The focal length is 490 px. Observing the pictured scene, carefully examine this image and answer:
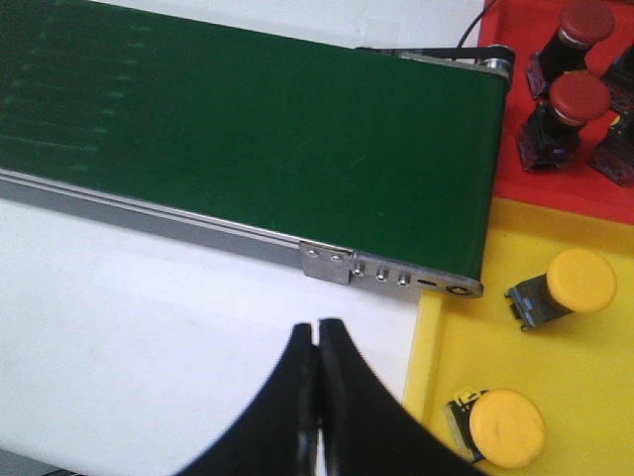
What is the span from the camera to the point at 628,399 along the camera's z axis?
325 mm

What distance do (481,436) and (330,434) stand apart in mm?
203

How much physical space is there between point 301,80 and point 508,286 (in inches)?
8.23

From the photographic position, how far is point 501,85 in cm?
33.8

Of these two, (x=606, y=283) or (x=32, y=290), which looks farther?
(x=32, y=290)

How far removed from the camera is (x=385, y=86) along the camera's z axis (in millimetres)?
340

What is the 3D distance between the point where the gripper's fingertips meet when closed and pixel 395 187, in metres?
0.210

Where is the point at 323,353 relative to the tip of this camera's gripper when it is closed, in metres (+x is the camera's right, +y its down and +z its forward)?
(-0.001, -0.007, -0.021)

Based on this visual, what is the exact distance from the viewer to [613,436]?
31.7 cm

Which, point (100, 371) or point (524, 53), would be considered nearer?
point (100, 371)

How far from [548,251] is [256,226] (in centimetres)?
21.9

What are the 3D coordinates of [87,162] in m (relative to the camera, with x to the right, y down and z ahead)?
(-0.149, -0.042, 0.324)

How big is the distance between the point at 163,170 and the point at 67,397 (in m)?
0.170

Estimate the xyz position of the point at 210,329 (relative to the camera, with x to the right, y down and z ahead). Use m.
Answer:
(-0.074, 0.074, 0.352)

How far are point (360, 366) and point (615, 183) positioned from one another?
1.225 feet

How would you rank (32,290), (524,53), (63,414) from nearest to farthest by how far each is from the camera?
(63,414) < (32,290) < (524,53)

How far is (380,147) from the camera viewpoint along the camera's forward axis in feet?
1.060

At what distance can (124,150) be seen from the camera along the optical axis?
327 mm

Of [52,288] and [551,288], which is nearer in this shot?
[551,288]

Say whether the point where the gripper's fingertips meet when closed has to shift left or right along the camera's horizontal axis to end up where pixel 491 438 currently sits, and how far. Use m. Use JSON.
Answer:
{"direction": "right", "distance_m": 0.088}

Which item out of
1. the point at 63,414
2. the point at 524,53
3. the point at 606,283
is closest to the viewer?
the point at 606,283

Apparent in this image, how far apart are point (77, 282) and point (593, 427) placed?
14.67 inches

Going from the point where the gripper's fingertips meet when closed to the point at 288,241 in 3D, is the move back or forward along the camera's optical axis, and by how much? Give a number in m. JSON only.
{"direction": "forward", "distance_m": 0.191}

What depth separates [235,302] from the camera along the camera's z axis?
359 millimetres

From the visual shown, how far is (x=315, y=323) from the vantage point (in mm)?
352

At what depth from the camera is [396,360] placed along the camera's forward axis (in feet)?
1.123

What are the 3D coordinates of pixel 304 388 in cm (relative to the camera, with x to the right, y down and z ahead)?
(-0.2, 2.8, 8.4)
